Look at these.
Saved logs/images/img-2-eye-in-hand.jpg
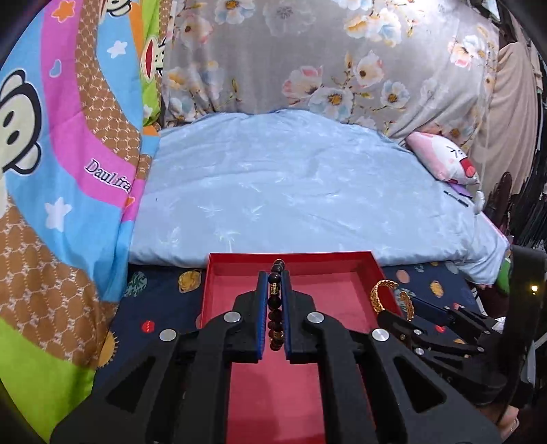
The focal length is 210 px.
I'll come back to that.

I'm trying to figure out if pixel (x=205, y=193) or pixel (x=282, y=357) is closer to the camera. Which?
pixel (x=282, y=357)

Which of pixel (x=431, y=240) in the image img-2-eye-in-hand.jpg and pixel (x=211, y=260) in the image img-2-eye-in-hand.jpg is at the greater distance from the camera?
pixel (x=431, y=240) in the image img-2-eye-in-hand.jpg

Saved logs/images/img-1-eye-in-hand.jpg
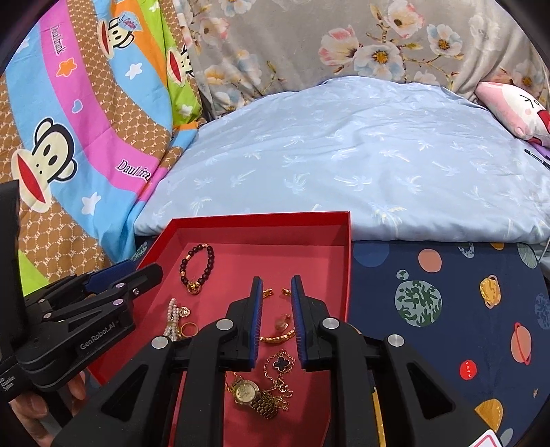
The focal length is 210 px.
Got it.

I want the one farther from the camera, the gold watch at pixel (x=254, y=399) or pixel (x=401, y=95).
pixel (x=401, y=95)

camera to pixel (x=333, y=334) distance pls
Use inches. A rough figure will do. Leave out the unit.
3

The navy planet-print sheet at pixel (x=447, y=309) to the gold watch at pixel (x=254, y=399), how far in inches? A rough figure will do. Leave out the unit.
7

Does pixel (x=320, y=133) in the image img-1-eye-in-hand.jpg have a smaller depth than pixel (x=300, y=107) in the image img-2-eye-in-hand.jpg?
yes

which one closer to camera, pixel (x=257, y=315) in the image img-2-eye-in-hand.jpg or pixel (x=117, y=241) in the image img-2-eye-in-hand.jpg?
pixel (x=257, y=315) in the image img-2-eye-in-hand.jpg

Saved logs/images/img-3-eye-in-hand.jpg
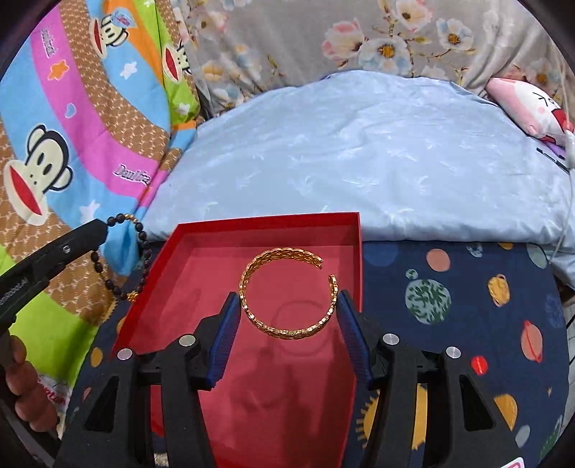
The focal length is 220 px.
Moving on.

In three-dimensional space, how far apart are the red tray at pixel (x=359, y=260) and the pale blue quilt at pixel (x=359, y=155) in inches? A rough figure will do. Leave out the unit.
9

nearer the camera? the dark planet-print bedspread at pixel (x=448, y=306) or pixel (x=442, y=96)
dark planet-print bedspread at pixel (x=448, y=306)

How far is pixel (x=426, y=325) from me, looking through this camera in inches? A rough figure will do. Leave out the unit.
7

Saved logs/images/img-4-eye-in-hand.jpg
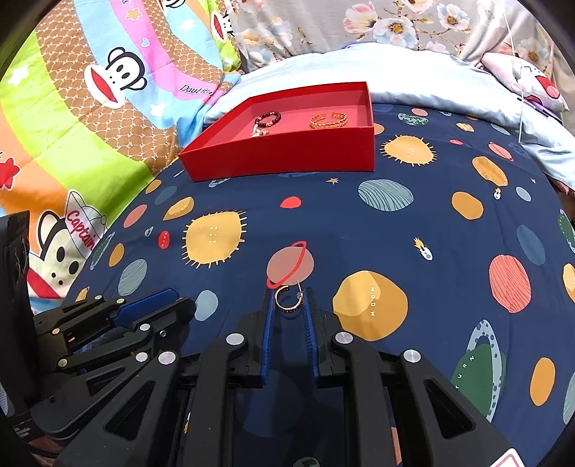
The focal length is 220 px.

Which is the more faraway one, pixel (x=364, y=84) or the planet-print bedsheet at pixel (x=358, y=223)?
pixel (x=364, y=84)

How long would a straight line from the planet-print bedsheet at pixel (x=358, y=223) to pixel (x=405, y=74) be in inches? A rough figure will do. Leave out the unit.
21

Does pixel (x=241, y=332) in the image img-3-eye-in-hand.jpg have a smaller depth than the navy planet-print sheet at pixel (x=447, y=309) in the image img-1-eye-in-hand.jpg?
no

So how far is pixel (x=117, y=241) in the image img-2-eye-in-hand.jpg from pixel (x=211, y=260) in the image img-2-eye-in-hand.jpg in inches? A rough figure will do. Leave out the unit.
6

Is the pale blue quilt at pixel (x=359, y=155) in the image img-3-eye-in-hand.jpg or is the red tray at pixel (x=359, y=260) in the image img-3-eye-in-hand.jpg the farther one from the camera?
pale blue quilt

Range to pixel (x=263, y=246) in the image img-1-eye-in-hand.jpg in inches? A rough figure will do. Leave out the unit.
10

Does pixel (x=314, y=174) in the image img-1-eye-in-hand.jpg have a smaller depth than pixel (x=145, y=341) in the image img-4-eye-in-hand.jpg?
no

